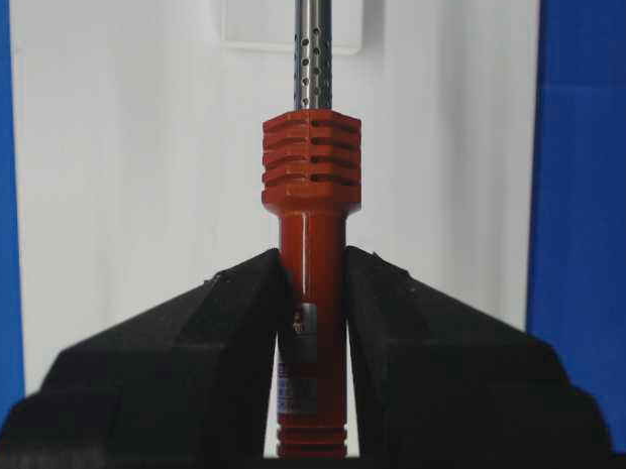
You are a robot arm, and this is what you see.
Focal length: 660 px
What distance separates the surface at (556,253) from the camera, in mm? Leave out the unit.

309

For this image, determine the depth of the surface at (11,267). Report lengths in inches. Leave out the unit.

10.6

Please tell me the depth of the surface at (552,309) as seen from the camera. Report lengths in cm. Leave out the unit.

31.1

